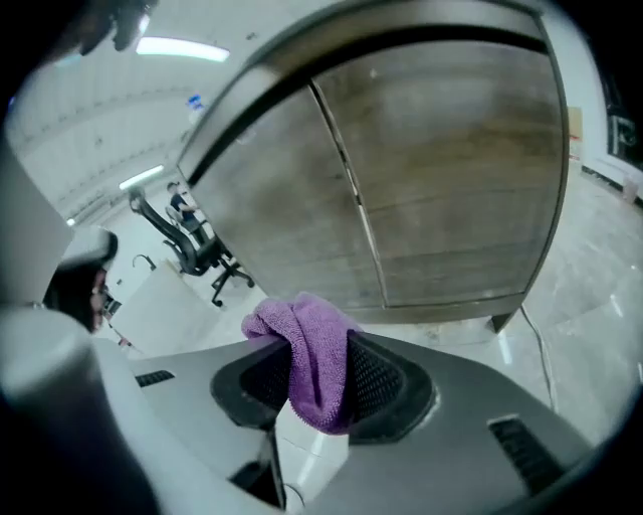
> Point to any cabinet doors, then give the depth in mm.
column 452, row 180, 155 mm
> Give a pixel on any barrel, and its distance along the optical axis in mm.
I can't find the barrel in this picture.
